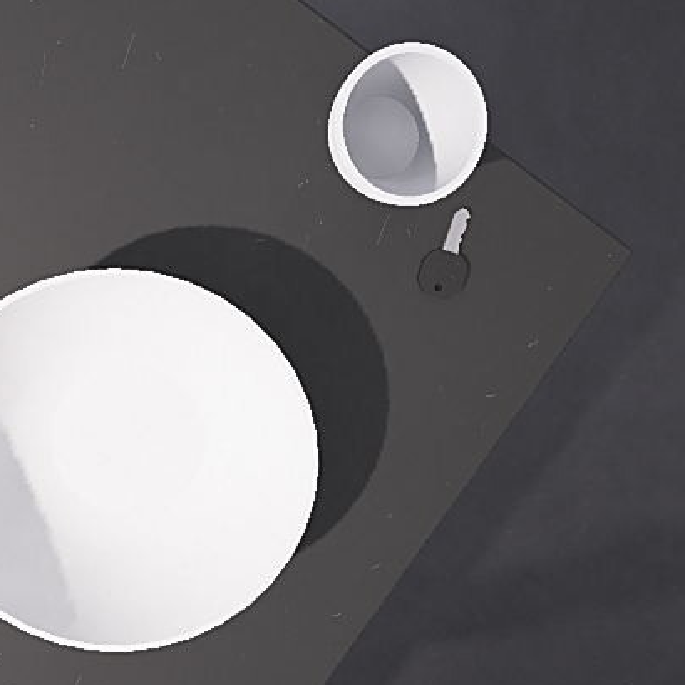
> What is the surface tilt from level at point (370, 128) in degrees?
0
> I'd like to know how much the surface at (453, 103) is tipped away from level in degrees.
83
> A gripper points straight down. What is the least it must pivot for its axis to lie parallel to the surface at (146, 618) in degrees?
31
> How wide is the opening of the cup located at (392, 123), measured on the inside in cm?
5.9
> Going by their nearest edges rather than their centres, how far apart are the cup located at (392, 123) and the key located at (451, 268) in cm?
3.2
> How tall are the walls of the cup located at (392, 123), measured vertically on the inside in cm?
6.0
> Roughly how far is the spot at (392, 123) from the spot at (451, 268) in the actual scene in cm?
8.0
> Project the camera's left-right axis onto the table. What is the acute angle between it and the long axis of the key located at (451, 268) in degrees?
72
